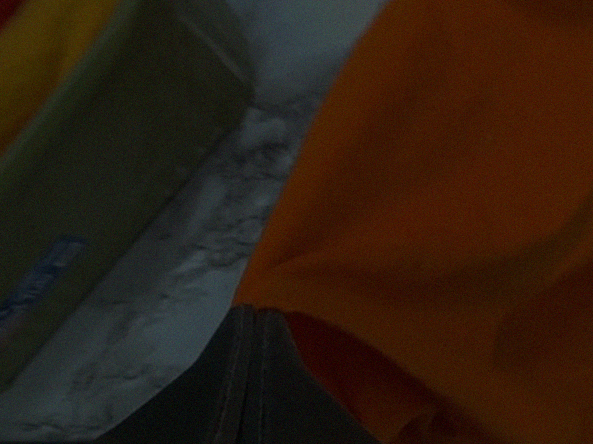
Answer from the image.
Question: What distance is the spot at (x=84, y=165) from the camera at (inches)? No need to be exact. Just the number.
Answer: 14

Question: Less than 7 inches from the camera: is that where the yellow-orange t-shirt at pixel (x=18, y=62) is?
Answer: no

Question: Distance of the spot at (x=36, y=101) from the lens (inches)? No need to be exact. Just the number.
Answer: 17

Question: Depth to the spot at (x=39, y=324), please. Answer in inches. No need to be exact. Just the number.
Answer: 17

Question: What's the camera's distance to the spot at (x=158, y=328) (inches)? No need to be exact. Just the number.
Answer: 18

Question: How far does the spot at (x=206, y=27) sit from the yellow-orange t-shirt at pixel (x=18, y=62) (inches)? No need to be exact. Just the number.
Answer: 5

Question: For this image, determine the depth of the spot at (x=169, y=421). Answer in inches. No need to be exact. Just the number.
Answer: 3

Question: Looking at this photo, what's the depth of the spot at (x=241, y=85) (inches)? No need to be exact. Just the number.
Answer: 17

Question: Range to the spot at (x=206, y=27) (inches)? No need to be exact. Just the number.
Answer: 15

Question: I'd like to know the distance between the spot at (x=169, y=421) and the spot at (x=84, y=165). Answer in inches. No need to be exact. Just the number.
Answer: 11

